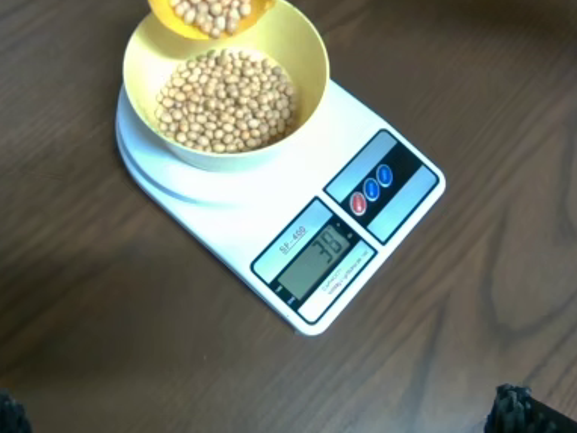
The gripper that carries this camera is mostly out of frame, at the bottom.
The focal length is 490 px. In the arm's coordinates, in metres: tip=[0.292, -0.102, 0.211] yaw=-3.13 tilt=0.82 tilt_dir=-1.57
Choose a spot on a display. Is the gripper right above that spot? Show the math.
Display: at (325, 249)
Going straight down, the gripper lands at: (250, 430)
Offset right in the picture ≈ 0.045 m
Offset up in the picture ≈ 0.110 m
Picture right, in the arm's axes = (cos(yaw), sin(yaw)) = (cos(-3.13), sin(-3.13)) = (-1.000, -0.012)
Picture up, in the arm's axes = (-sin(yaw), cos(yaw)) = (0.012, -1.000)
Move = offset right × picture right + offset up × picture up = 0.045 × (-1.000, -0.012) + 0.110 × (0.012, -1.000) = (-0.044, -0.111) m
Goal = tip + move = (0.292, -0.102) + (-0.044, -0.111) = (0.248, -0.213) m
Distance to move = √((-0.044)² + (-0.111)²) = 0.119 m
Lined up (within 0.02 m)? 0.119 ≥ 0.02, so no
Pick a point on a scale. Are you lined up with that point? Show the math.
Scale: at (305, 219)
Going straight down, the gripper lands at: (250, 430)
Offset right in the picture ≈ 0.033 m
Offset up in the picture ≈ 0.130 m
Picture right, in the arm's axes = (cos(yaw), sin(yaw)) = (cos(-3.13), sin(-3.13)) = (-1.000, -0.012)
Picture up, in the arm's axes = (-sin(yaw), cos(yaw)) = (0.012, -1.000)
Move = offset right × picture right + offset up × picture up = 0.033 × (-1.000, -0.012) + 0.130 × (0.012, -1.000) = (-0.031, -0.130) m
Goal = tip + move = (0.292, -0.102) + (-0.031, -0.130) = (0.261, -0.232) m
Distance to move = √((-0.031)² + (-0.130)²) = 0.134 m
Lined up (within 0.02 m)? 0.134 ≥ 0.02, so no
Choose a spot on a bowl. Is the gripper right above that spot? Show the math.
Bowl: at (281, 36)
Going straight down, the gripper lands at: (250, 430)
Offset right in the picture ≈ 0.015 m
Offset up in the picture ≈ 0.237 m
Picture right, in the arm's axes = (cos(yaw), sin(yaw)) = (cos(-3.13), sin(-3.13)) = (-1.000, -0.012)
Picture up, in the arm's axes = (-sin(yaw), cos(yaw)) = (0.012, -1.000)
Move = offset right × picture right + offset up × picture up = 0.015 × (-1.000, -0.012) + 0.237 × (0.012, -1.000) = (-0.012, -0.237) m
Goal = tip + move = (0.292, -0.102) + (-0.012, -0.237) = (0.280, -0.339) m
Distance to move = √((-0.012)² + (-0.237)²) = 0.237 m
Lined up (within 0.02 m)? 0.237 ≥ 0.02, so no
